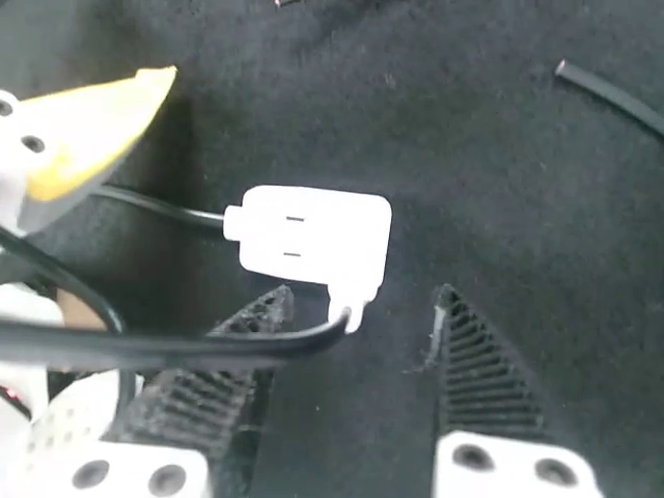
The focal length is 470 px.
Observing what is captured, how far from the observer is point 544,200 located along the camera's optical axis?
0.527ft

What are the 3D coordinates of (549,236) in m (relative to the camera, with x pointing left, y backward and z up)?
(-0.077, -0.163, 0.002)

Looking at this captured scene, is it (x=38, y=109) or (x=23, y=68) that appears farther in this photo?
(x=23, y=68)

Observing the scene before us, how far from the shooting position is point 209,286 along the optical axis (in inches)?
7.19

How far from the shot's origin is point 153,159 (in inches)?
6.85

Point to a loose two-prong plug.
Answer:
[353,309]

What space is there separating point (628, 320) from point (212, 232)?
152 millimetres

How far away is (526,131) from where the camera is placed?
15.6 cm

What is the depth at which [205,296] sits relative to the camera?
0.602 ft

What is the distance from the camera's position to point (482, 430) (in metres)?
0.083

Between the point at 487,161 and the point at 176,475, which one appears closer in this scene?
the point at 176,475

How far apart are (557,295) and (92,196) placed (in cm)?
17.5

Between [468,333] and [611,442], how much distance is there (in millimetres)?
115

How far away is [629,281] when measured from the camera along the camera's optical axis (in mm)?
163

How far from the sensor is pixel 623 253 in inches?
6.35

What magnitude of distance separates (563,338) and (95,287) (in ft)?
0.587

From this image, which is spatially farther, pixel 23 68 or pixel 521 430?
pixel 23 68

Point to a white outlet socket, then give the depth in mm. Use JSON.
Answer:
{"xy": [312, 237], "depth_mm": 154}

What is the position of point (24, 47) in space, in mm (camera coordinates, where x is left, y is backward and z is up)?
(109, -171, 71)
